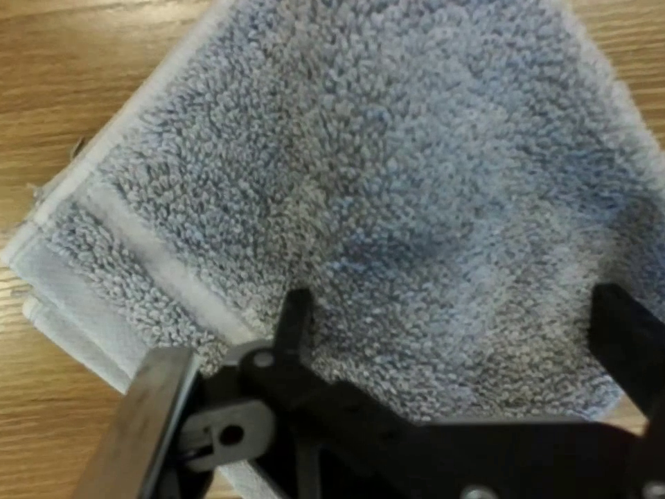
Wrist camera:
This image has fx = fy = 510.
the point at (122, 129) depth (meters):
0.16
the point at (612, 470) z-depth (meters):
0.08
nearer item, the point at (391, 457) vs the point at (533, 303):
point at (391, 457)
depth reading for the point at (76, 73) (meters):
0.17
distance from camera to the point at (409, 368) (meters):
0.17
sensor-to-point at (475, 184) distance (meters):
0.15
